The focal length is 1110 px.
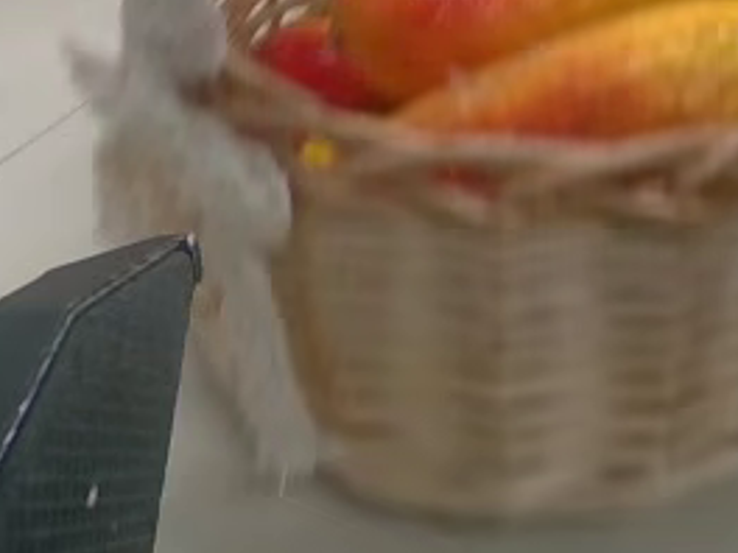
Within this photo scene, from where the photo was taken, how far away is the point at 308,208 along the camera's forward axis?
19.2cm

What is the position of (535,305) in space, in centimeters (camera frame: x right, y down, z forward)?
(3.0, 0.5, 19.7)

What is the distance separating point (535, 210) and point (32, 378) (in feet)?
0.396

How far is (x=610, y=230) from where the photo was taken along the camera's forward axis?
183 mm

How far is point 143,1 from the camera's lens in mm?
176

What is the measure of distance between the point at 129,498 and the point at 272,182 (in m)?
0.110

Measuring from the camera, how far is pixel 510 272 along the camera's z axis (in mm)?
190

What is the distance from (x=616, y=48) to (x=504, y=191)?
0.078 m

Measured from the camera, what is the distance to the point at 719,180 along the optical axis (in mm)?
182

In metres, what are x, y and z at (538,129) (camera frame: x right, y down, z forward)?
(0.036, -0.031, 0.233)

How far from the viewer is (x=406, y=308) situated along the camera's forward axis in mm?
204

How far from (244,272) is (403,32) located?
9.2 cm

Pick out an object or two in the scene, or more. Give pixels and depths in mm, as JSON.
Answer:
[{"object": "basket", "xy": [588, 300], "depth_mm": 196}]

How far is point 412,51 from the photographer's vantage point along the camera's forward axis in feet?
0.865

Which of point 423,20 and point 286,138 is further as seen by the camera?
point 423,20

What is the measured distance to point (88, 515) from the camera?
2.97 inches
